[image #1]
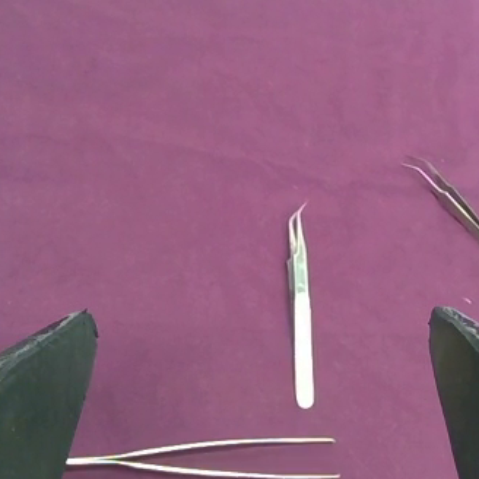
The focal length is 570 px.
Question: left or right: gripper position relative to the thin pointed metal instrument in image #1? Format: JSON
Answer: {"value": "left"}

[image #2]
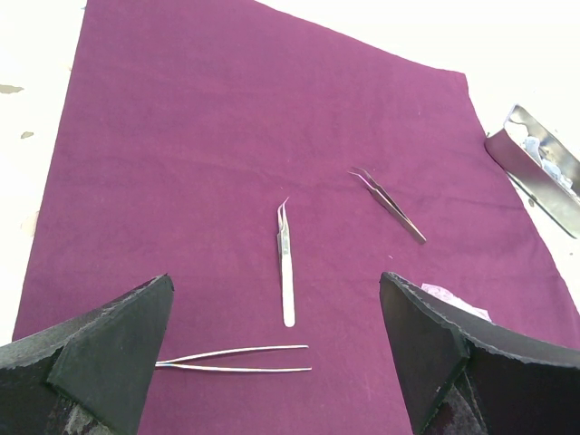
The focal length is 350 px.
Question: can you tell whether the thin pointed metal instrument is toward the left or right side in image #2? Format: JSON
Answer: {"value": "right"}

